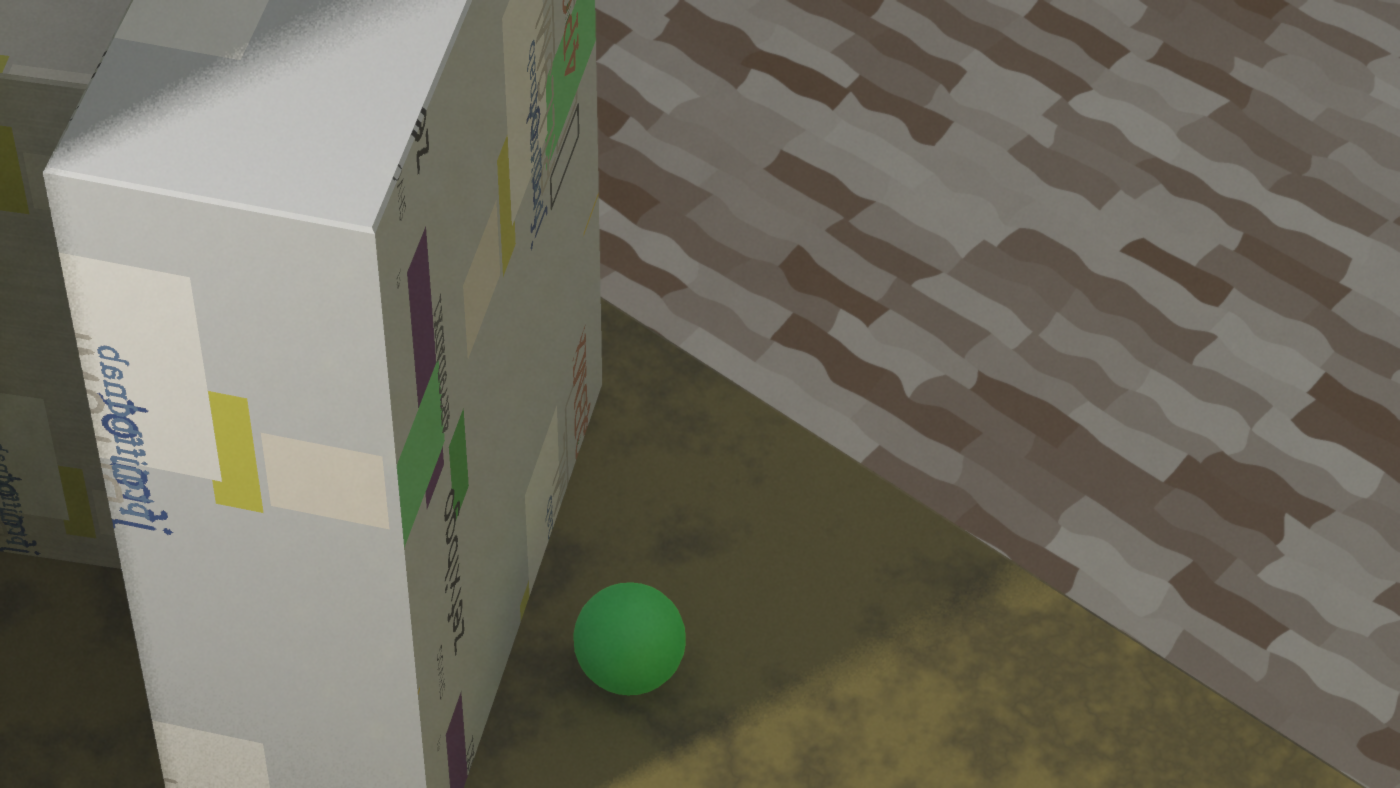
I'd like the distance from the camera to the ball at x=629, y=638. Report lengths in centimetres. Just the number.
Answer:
80.8
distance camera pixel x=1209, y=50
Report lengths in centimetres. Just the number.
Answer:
228.6
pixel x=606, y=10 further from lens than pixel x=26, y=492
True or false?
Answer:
true
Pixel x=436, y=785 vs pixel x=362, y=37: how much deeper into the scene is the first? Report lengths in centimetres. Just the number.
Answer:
11.8
